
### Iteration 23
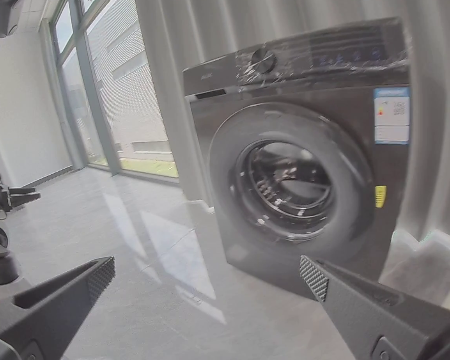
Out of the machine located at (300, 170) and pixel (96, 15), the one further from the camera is pixel (96, 15).
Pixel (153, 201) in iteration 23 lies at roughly 1.63 m from the camera.
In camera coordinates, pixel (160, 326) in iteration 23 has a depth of 0.67 m.

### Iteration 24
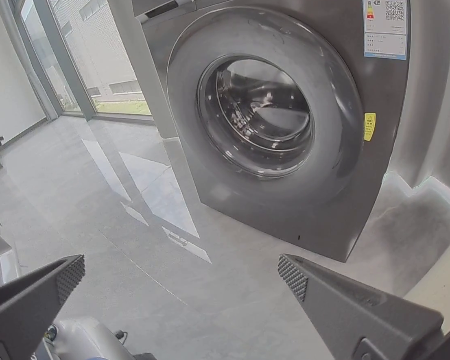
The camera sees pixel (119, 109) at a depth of 2.01 m.
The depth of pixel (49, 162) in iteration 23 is 2.84 m.
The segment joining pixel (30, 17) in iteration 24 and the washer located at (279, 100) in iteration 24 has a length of 3.69 m.
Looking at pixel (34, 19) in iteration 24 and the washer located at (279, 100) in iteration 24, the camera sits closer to the washer located at (279, 100) in iteration 24.
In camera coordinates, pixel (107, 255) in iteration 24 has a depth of 0.79 m.
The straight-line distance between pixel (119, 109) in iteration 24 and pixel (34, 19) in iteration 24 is 2.04 m.
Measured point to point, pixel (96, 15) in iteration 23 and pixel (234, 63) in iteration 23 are 2.39 m apart.
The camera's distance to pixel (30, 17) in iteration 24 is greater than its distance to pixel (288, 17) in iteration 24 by 1.32 m.
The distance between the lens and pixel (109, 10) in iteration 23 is 1.44 m.
